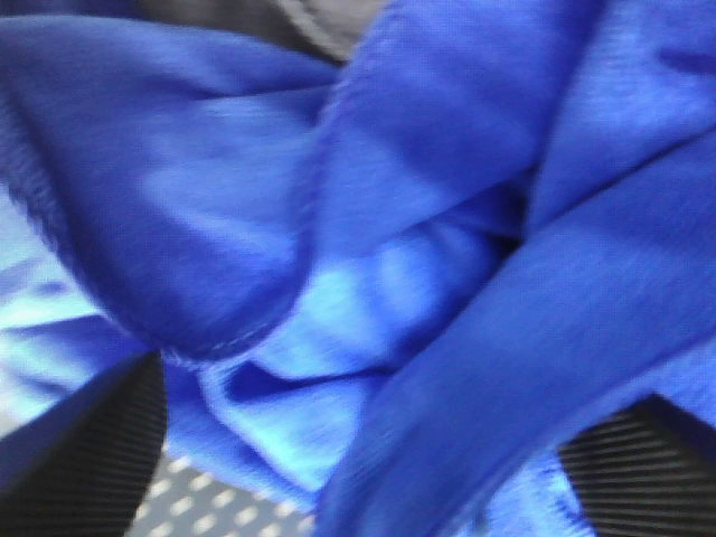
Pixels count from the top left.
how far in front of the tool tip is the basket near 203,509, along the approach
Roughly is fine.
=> 5 centimeters.
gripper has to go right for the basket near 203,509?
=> nope
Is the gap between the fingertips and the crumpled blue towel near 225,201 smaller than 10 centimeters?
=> yep
